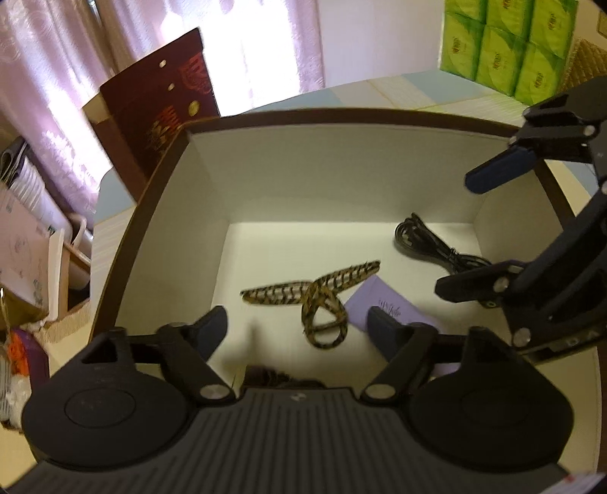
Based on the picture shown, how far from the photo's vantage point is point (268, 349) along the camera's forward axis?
200 mm

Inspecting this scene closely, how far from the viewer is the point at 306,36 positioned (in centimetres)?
102.4

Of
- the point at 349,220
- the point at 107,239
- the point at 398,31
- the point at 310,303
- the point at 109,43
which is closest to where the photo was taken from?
the point at 310,303

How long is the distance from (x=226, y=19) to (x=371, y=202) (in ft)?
3.68

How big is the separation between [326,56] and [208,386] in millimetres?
1365

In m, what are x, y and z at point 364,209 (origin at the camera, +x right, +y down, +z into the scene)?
(0.057, -0.027, 0.237)

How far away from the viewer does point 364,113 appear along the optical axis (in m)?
0.16

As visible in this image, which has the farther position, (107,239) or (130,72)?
(107,239)

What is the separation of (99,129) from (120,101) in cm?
4.5

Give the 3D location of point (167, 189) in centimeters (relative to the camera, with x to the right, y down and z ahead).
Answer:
(-7.9, -3.2, 15.8)

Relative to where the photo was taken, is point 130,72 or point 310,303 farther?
point 310,303

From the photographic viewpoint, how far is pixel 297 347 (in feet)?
0.65

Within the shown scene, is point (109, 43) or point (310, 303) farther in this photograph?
point (109, 43)

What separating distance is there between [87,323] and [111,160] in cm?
53.3

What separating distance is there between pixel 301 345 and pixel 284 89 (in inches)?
52.10

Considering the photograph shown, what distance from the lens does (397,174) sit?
19.9 centimetres

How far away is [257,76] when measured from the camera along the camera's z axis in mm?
1135

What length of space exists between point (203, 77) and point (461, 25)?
46.9 centimetres

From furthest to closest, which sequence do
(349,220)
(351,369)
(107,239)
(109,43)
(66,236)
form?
(66,236) > (109,43) > (107,239) > (349,220) > (351,369)

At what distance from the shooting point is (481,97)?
0.38m

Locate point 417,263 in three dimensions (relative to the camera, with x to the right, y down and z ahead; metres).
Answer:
(0.101, 0.019, 0.224)

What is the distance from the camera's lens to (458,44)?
0.37 m

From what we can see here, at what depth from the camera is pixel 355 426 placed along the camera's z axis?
0.154ft
